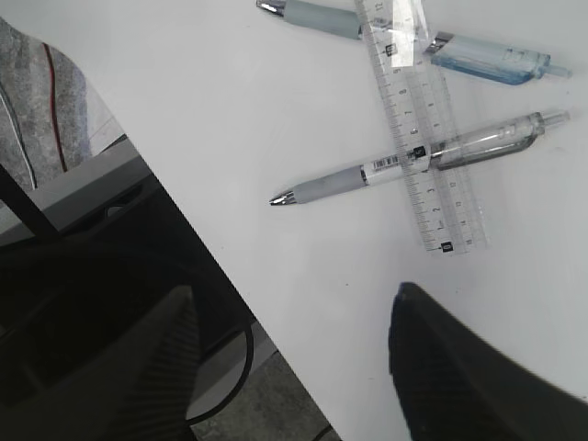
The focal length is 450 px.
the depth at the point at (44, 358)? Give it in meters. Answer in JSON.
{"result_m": 0.423}
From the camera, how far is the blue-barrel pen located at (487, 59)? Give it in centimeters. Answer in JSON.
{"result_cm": 20.6}
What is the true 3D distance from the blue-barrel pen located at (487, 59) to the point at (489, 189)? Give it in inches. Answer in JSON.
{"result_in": 2.5}
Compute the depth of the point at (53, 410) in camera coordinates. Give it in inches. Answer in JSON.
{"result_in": 2.6}
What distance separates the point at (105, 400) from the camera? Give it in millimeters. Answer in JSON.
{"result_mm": 70}
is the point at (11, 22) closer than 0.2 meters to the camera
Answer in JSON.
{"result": false}
